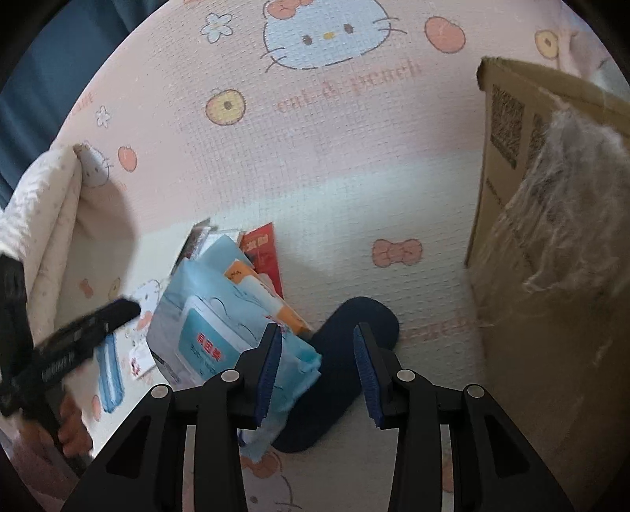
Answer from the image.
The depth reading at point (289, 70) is 25 centimetres.
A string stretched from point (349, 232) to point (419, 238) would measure 8 centimetres.
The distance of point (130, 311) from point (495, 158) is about 27 centimetres.
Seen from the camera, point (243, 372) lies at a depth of 8 centimetres.
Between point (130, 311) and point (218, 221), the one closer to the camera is point (130, 311).
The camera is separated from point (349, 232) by 27 centimetres.
